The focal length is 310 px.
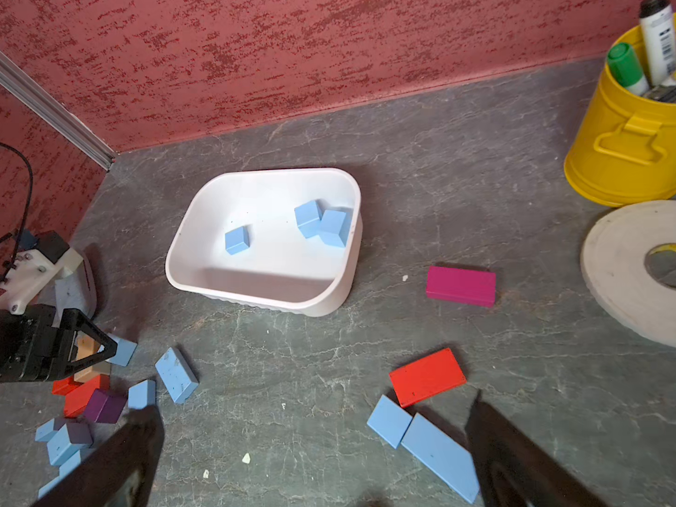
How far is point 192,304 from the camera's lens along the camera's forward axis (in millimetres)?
423

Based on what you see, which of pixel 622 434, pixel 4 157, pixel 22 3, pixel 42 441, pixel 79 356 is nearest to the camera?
pixel 622 434

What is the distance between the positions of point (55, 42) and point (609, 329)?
2.750ft

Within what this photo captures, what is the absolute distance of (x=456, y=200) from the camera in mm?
378

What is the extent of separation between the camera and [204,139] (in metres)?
0.600

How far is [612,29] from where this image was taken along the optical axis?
0.408 metres

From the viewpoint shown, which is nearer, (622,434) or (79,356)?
(622,434)

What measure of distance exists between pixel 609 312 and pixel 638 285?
2.9 centimetres

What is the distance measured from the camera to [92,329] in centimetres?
32.7

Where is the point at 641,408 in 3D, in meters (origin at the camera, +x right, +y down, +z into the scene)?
(0.225, 0.108, 0.257)

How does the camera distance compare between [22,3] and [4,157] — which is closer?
[22,3]

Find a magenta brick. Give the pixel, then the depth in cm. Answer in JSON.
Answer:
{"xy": [460, 285], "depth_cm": 31.9}

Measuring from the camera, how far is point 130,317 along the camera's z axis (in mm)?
446

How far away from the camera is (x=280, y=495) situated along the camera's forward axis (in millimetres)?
293

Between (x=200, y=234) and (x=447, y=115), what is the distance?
14.79 inches

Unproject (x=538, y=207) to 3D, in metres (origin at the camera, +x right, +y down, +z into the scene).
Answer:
(0.208, -0.045, 0.347)

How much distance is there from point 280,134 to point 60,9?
37.7cm

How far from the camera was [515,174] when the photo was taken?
37.3 cm
